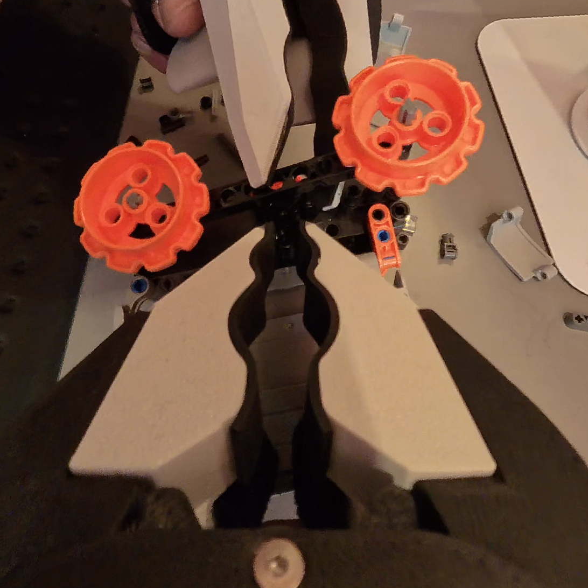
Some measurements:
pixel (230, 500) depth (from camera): 21.7 centimetres
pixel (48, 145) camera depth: 25.3 centimetres
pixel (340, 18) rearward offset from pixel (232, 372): 7.8 centimetres
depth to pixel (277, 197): 13.9 centimetres
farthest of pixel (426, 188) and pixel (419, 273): pixel (419, 273)
